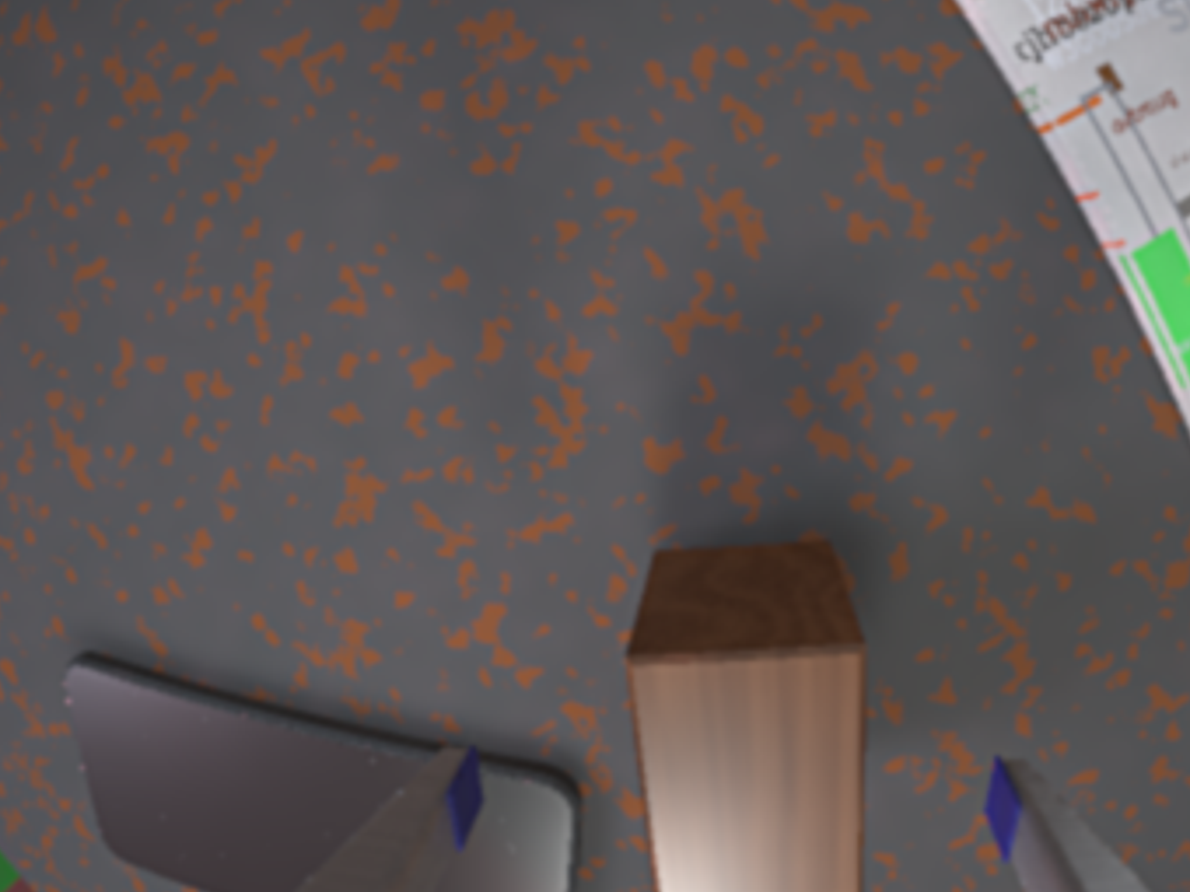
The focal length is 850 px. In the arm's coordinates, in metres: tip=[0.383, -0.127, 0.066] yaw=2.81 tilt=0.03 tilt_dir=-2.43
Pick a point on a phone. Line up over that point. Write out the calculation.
Phone: at (299, 795)
Spot straight below the gripper: (734, 662)
Gap right in the picture: about -0.112 m
Gap up in the picture: about -0.043 m
Picture right, in the arm's axes = (cos(yaw), sin(yaw)) = (cos(2.81), sin(2.81)) = (-0.946, 0.326)
Picture up, in the arm's axes = (-sin(yaw), cos(yaw)) = (-0.326, -0.946)
Move = gap right * picture right + gap up * picture up = -0.112 * (-0.946, 0.326) + (-0.043) * (-0.326, -0.946) = (0.120, 0.004) m
Target = tip + move = (0.383, -0.127) + (0.120, 0.004) = (0.503, -0.123) m
Distance to move = sqrt(0.120^2 + 0.004^2) = 0.120 m
Already lined up (within 0.02 m)? 0.120 >= 0.02, so no
